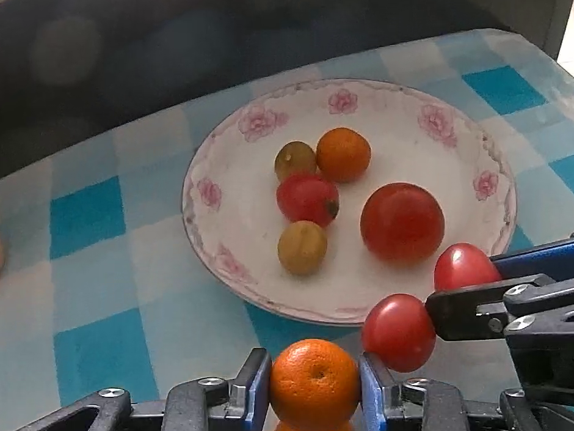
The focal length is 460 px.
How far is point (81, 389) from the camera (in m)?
0.206
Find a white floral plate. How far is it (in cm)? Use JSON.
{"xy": [422, 142], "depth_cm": 28.4}
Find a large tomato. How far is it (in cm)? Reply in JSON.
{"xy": [399, 329], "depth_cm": 15.7}
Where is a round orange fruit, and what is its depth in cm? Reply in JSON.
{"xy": [314, 384], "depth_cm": 13.4}
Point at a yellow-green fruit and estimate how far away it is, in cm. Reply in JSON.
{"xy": [304, 238], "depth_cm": 22.4}
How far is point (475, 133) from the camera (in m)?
0.261
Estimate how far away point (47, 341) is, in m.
0.222
